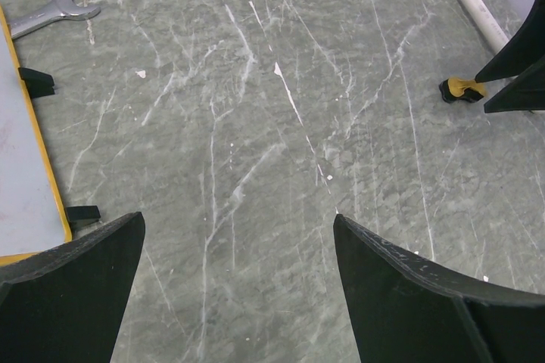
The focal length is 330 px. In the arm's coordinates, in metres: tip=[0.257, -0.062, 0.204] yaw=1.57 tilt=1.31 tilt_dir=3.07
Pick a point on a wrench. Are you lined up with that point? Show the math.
Wrench: pixel (35, 18)
Where the gripper would land if lowered vertically: (193, 276)
Error right in the image ≈ -0.204 m
Error up in the image ≈ 0.271 m
Image right, in the arm's axes = (cos(yaw), sin(yaw)) = (cos(1.57), sin(1.57)) = (0.001, 1.000)
Image up, in the arm's axes = (-sin(yaw), cos(yaw)) = (-1.000, 0.001)
Move = error right × image right + error up × image up = -0.204 × (0.001, 1.000) + 0.271 × (-1.000, 0.001) = (-0.271, -0.204) m
Target = tip + move = (0.257, -0.062) + (-0.271, -0.204) = (-0.014, -0.266) m
Length of the move = √((-0.271)² + (-0.204)²) = 0.339 m
Lined up (within 0.02 m)? 0.339 ≥ 0.02, so no
